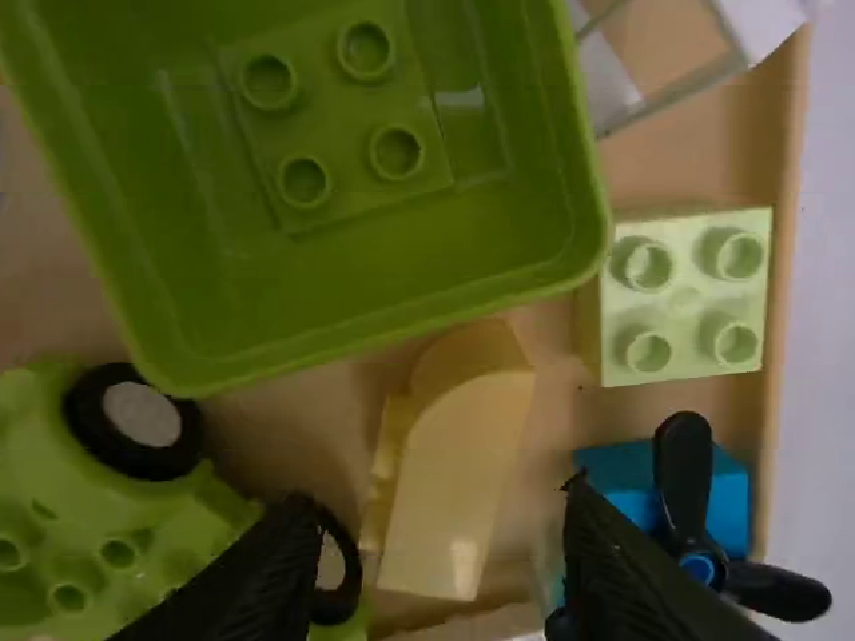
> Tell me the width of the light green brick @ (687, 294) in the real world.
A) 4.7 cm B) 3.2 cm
B
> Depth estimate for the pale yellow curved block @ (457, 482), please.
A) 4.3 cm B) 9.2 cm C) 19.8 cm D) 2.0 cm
B
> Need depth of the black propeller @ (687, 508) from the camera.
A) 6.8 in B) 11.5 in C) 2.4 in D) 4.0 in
D
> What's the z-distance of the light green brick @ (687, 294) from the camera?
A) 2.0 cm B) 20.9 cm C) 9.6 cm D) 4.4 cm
C
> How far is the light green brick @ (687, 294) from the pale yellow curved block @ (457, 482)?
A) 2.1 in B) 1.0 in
A
